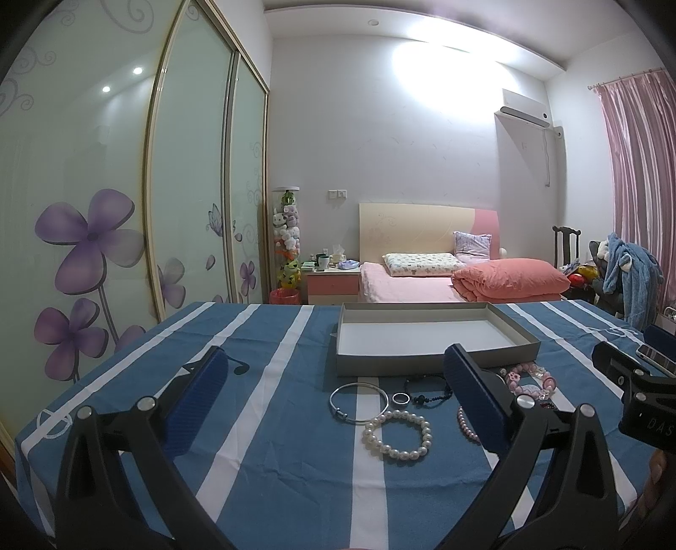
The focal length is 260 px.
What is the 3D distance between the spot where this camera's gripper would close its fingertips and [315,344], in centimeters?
30.6

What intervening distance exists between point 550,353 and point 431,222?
2.178 meters

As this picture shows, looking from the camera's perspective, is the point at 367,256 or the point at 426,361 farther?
the point at 367,256

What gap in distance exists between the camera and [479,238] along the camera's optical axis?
226.7 centimetres

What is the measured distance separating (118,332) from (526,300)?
6.304ft

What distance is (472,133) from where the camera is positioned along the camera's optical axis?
7.156 ft

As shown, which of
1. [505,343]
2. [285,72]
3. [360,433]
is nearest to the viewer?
[360,433]

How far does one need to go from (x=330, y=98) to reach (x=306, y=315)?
2449 mm

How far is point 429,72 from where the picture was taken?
203.4cm

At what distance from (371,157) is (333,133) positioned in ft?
1.442

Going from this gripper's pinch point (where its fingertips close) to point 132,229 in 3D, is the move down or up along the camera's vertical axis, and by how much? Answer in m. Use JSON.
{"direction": "up", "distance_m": 0.200}

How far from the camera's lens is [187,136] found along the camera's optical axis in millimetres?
1009

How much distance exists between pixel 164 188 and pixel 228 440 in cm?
108.4

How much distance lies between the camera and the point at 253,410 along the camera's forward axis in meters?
0.261

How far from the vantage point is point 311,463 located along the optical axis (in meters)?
0.194

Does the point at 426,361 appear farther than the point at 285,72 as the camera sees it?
No

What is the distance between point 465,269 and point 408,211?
0.969 m

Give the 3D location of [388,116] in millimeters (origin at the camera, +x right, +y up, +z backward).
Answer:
(506, 1575, -2186)

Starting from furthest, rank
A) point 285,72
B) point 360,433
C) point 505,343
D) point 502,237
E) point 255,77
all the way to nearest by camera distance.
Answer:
point 502,237
point 285,72
point 255,77
point 505,343
point 360,433

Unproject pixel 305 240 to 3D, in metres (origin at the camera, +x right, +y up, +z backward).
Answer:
(-0.306, 0.346, -2.464)

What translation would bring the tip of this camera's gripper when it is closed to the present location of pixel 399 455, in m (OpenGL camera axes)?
(0.058, -0.131, -0.064)

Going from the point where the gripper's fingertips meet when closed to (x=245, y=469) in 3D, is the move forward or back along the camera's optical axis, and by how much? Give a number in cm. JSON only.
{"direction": "forward", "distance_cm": 4.7}

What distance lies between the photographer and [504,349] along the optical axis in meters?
0.310

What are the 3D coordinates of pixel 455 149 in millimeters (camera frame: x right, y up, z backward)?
(1211, 1294, -2234)

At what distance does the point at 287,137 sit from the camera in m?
2.250

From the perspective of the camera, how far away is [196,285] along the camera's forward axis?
1.231m

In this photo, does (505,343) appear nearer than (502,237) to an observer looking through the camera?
Yes
